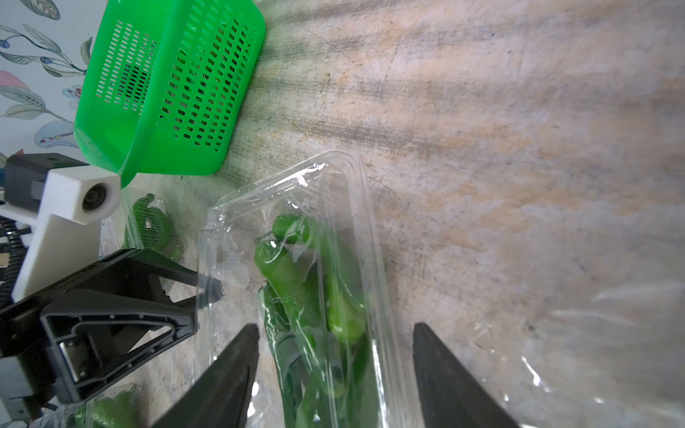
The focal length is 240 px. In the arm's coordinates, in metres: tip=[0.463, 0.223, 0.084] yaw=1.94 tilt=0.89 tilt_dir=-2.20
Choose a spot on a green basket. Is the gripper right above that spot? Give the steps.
Green basket: at (170, 69)
Spot straight below the gripper: (397, 315)
Error right in the image ~ -0.160 m
Error up in the image ~ 0.182 m
Image right, in the arm's axes = (cos(yaw), sin(yaw)) = (cos(1.94), sin(1.94)) = (-0.361, 0.933)
Image up, in the arm's axes = (-sin(yaw), cos(yaw)) = (-0.933, -0.361)
Move = error right * image right + error up * image up = -0.160 * (-0.361, 0.933) + 0.182 * (-0.933, -0.361) = (-0.112, -0.215) m
Target = tip + move = (0.463, 0.223) + (-0.112, -0.215) = (0.351, 0.008) m
Distance to move = sqrt((-0.112)**2 + (-0.215)**2) = 0.242 m
Lined up (within 0.02 m)? 0.242 >= 0.02, so no
